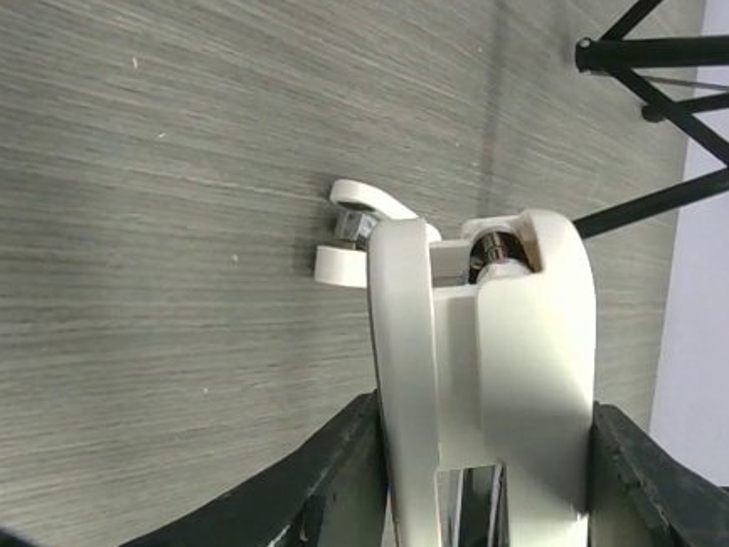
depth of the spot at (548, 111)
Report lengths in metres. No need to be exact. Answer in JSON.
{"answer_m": 0.49}
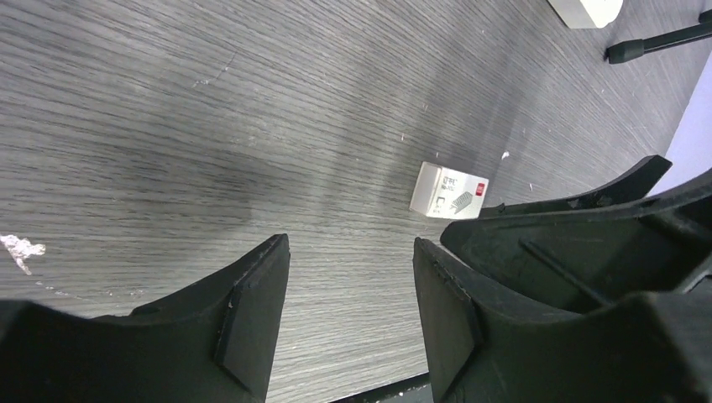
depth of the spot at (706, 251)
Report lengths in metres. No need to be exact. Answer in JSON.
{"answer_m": 0.12}
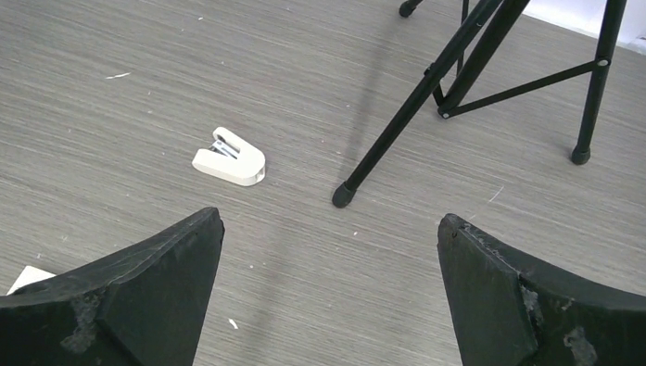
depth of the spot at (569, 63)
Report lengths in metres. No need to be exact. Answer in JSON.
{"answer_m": 0.54}
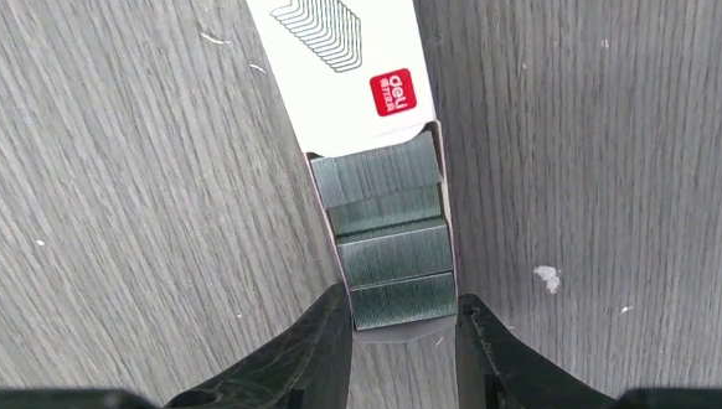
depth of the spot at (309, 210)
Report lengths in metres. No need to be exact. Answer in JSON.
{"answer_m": 0.14}
